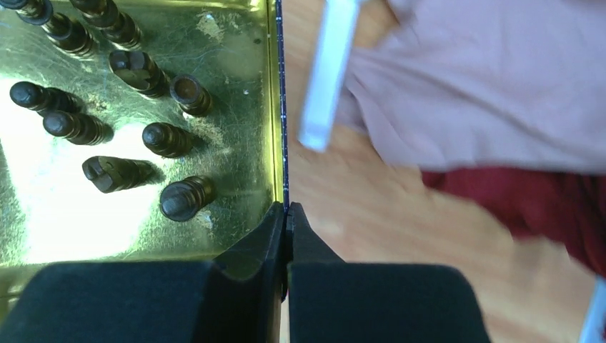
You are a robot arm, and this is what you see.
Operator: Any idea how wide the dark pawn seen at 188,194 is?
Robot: ~1.8 cm
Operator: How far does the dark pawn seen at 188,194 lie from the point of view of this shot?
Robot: ~14.1 cm
